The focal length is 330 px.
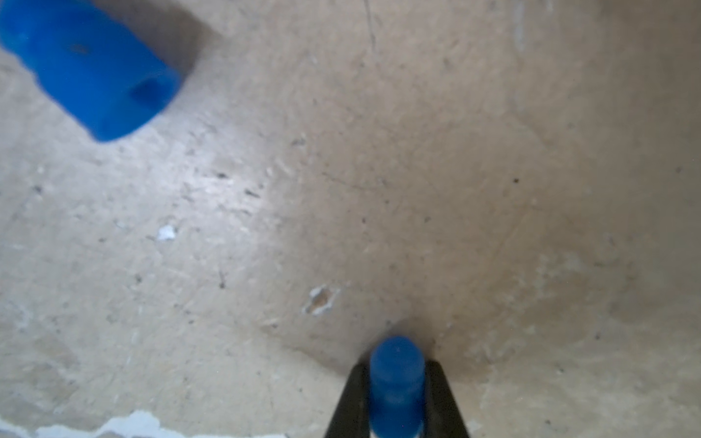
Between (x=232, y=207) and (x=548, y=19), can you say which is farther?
(x=232, y=207)

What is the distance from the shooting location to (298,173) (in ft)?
0.239

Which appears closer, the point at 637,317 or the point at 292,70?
the point at 292,70

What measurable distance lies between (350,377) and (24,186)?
8.2 cm

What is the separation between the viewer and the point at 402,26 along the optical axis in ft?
0.193

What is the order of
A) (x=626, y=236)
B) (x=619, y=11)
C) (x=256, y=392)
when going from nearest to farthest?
(x=619, y=11)
(x=626, y=236)
(x=256, y=392)

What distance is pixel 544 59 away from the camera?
0.060 metres

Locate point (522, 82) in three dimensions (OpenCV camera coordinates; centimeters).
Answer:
(3.5, -2.6, 6.2)

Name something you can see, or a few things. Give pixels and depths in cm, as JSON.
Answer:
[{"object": "small blue stopper", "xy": [396, 392], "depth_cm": 8.1}]

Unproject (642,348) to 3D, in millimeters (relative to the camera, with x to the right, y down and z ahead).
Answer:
(90, 37, 94)

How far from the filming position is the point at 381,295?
8.7cm

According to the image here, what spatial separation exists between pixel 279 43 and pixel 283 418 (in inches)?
3.92

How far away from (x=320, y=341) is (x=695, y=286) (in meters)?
0.106

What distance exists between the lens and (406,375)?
0.271 feet

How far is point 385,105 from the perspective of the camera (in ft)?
0.215

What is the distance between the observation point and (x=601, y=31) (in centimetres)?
5.7

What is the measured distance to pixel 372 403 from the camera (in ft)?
0.284

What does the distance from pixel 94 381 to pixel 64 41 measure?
0.285 ft
